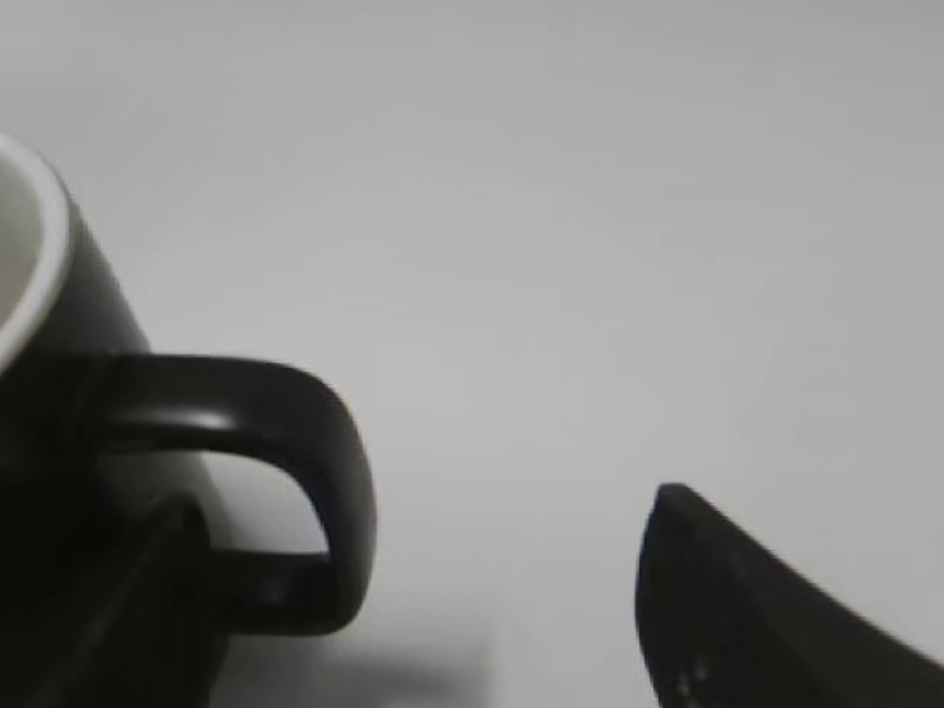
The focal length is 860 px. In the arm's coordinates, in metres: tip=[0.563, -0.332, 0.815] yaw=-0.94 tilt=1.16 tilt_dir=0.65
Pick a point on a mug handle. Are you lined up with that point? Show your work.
Mug handle: at (286, 502)
Where the gripper would land if it went straight down: (439, 683)
Offset right in the picture ≈ -0.030 m
Offset up in the picture ≈ 0.038 m
Picture right, in the arm's axes = (cos(yaw), sin(yaw)) = (cos(-0.94), sin(-0.94)) = (0.590, -0.808)
Picture up, in the arm's axes = (-sin(yaw), cos(yaw)) = (0.808, 0.590)
Move = offset right × picture right + offset up × picture up = -0.030 × (0.590, -0.808) + 0.038 × (0.808, 0.590) = (0.013, 0.047) m
New position = tip + move = (0.563, -0.332) + (0.013, 0.047) = (0.576, -0.285) m
Length of the move = √(0.013² + 0.047²) = 0.049 m
Lined up (within 0.02 m)? 0.049 ≥ 0.02, so no
